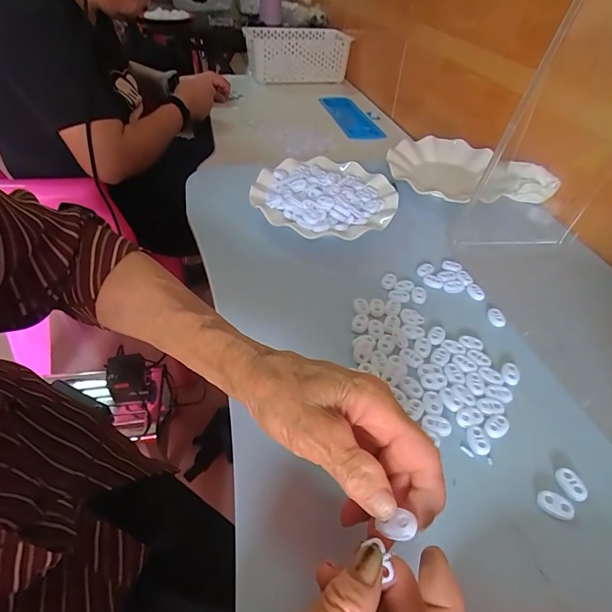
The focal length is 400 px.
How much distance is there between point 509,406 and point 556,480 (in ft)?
0.203

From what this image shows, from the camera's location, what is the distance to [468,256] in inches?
18.85

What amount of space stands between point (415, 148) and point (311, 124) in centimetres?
55.5

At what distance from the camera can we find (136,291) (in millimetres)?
294

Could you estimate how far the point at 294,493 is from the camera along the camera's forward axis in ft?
0.902

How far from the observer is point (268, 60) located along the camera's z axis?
4.123 feet

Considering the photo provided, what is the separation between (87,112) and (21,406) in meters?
0.544

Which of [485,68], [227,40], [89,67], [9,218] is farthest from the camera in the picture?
[227,40]

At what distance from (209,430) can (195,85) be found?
0.867 metres

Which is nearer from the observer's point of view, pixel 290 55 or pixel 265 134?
pixel 265 134

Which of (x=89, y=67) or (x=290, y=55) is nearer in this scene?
(x=89, y=67)

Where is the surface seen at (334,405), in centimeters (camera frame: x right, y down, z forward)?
(1.5, 5.4, 21.7)

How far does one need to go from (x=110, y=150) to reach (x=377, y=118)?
0.679 m

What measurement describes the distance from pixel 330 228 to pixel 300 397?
295 mm

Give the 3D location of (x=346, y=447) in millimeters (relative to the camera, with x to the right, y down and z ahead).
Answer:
(20, 72, 203)

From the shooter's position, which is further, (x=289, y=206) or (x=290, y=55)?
(x=290, y=55)

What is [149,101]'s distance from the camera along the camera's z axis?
110.5cm

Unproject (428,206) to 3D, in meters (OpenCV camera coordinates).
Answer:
(0.168, -0.137, 0.550)

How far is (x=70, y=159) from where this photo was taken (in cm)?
74.9

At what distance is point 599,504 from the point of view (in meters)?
0.276

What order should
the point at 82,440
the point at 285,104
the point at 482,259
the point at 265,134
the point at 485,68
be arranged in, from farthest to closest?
the point at 285,104 → the point at 265,134 → the point at 485,68 → the point at 482,259 → the point at 82,440

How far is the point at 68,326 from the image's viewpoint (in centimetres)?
159.5

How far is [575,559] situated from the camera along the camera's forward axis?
0.817 feet
